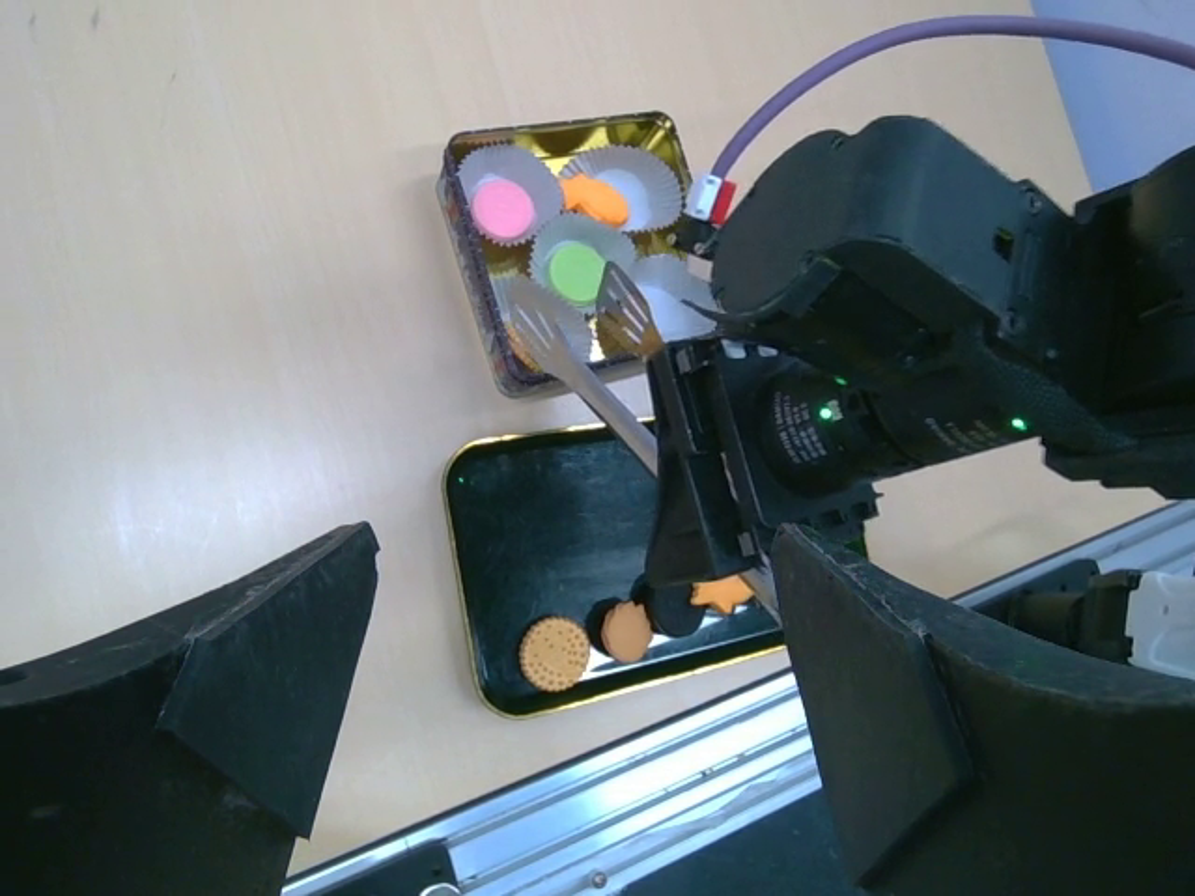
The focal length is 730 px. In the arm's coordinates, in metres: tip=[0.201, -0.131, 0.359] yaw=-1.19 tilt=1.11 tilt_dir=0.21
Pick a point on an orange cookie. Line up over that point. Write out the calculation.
Orange cookie: pixel (553, 652)
Going straight down, the gripper lands at: (423, 583)
Gap right in the picture ≈ 0.085 m
Gap up in the picture ≈ -0.045 m
Picture right, in the arm's axes = (cos(yaw), sin(yaw)) = (cos(-1.19), sin(-1.19)) = (0.372, -0.928)
Picture up, in the arm's axes = (-sin(yaw), cos(yaw)) = (0.928, 0.372)
Move = gap right · picture right + gap up · picture up = 0.085 · (0.372, -0.928) + (-0.045) · (0.928, 0.372) = (-0.010, -0.096) m
New position = tip + move = (0.201, -0.131) + (-0.010, -0.096) = (0.191, -0.227) m
Length of the move = √((-0.010)² + (-0.096)²) = 0.097 m
Lined up before the move (within 0.02 m)? 0.097 ≥ 0.02, so no
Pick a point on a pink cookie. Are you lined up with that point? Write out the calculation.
Pink cookie: pixel (505, 210)
Going straight down, the gripper lands at: (423, 583)
Gap right in the picture ≈ 0.043 m
Gap up in the picture ≈ 0.255 m
Picture right, in the arm's axes = (cos(yaw), sin(yaw)) = (cos(-1.19), sin(-1.19)) = (0.372, -0.928)
Picture up, in the arm's axes = (-sin(yaw), cos(yaw)) = (0.928, 0.372)
Move = gap right · picture right + gap up · picture up = 0.043 · (0.372, -0.928) + 0.255 · (0.928, 0.372) = (0.253, 0.055) m
New position = tip + move = (0.201, -0.131) + (0.253, 0.055) = (0.454, -0.076) m
Length of the move = √(0.253² + 0.055²) = 0.259 m
Lined up (within 0.02 m)? 0.259 ≥ 0.02, so no
